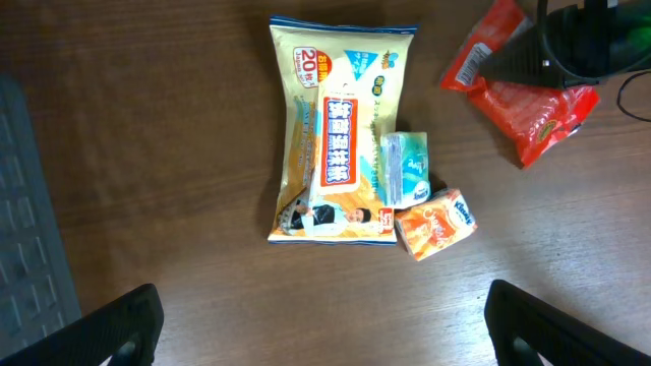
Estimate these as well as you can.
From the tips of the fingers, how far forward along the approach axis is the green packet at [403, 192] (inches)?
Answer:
8.3 in
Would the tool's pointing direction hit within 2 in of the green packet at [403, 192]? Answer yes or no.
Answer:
no
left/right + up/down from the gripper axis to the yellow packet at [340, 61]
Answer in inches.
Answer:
right: 0.5 in / up: 1.6 in
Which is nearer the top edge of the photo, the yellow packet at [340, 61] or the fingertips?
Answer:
the yellow packet at [340, 61]
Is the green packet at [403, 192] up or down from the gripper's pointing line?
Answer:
down
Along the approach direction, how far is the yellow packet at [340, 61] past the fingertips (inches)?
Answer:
9.4 in
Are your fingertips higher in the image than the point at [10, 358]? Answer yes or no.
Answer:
yes
